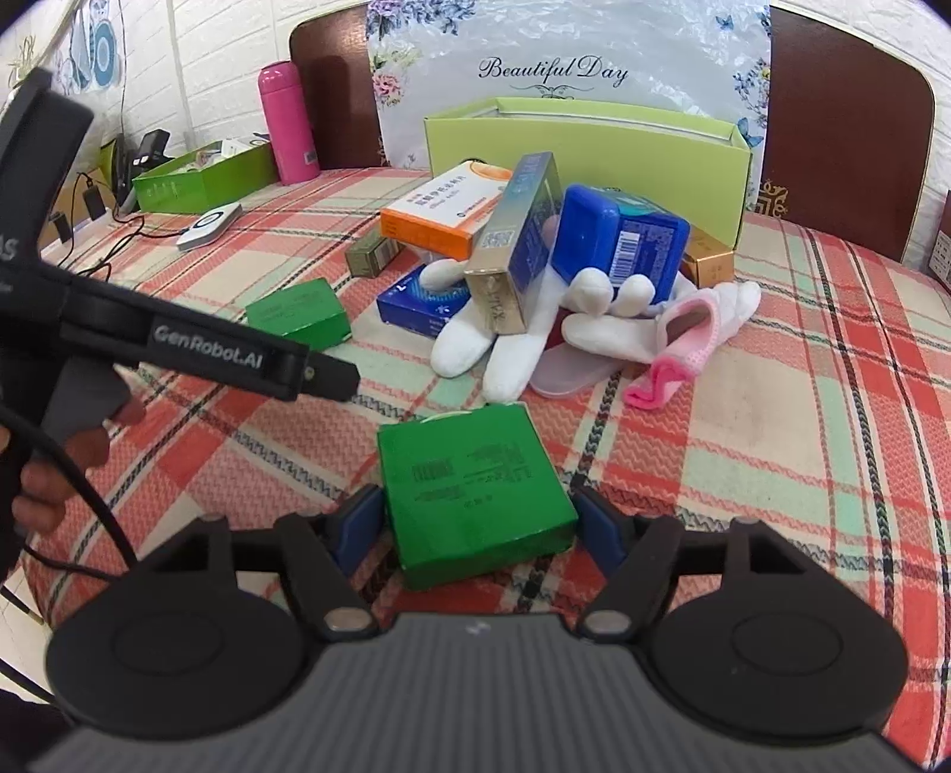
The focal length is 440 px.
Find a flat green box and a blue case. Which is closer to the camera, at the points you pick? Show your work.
Flat green box: at (473, 494), depth ≈ 13.0 cm
Blue case: at (619, 238), depth ≈ 20.3 cm
Compare the depths: 13.0 < 20.3
Closer to the camera: flat green box
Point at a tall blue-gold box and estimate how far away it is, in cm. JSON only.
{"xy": [517, 238], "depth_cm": 20.2}
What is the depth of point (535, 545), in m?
0.12
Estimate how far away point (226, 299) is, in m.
0.31
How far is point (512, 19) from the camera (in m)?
0.37
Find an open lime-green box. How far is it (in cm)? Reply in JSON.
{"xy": [589, 149], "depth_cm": 30.3}
